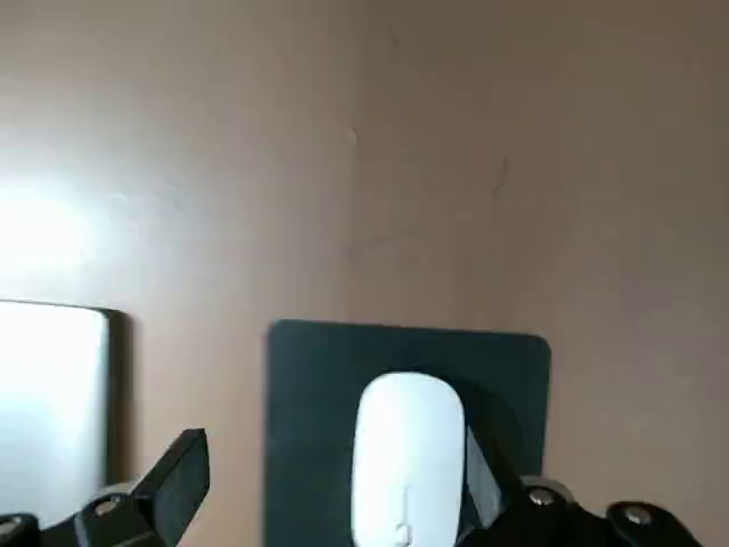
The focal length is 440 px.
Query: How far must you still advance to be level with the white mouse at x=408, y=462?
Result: 7.2 cm
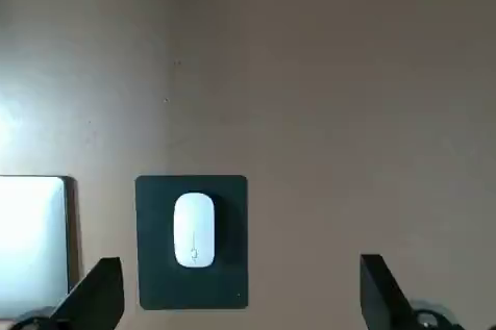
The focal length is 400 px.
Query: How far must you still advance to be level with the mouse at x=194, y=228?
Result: 39.4 cm
